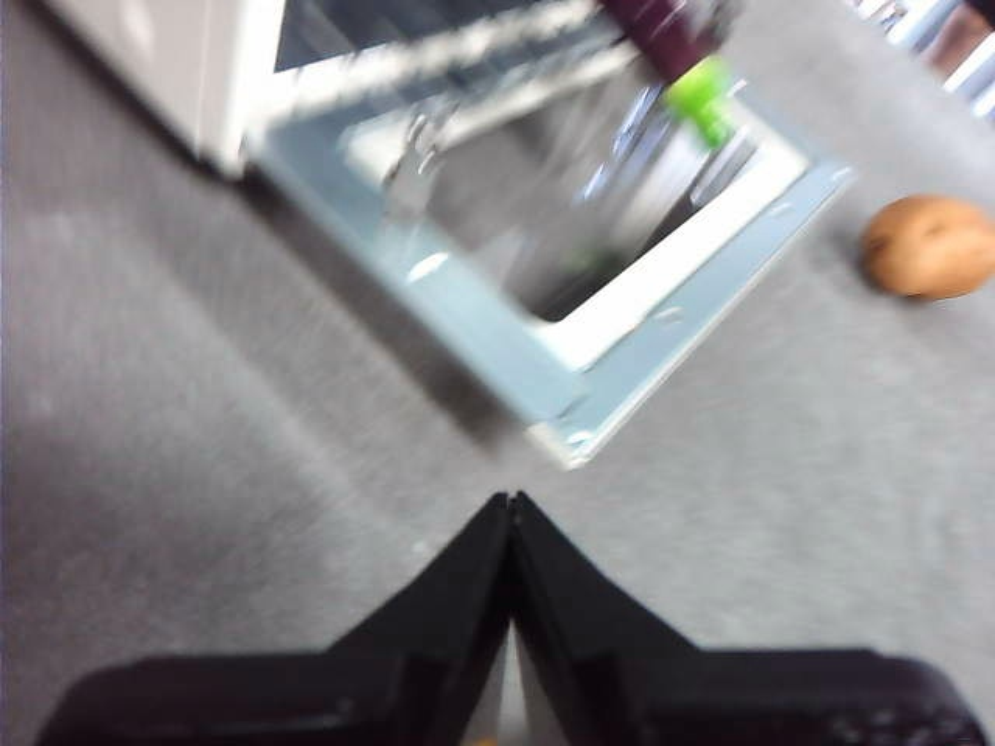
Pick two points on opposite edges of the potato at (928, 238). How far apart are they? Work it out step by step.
Real span ~ 5.9 cm
Endpoints: (928, 196), (928, 297)
Apparent span = 297 - 196 = 101 px
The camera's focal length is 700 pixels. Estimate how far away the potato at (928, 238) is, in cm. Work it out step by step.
Distance = focal length * real span / apparent span = 700 * 5.9 / 101 = 40.9 cm
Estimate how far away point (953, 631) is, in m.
0.315
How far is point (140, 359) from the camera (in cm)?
23.4
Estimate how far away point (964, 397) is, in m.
0.418
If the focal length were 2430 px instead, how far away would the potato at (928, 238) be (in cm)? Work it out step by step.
Distance = focal length * real span / apparent span = 2430 * 5.9 / 101 = 142.0 cm
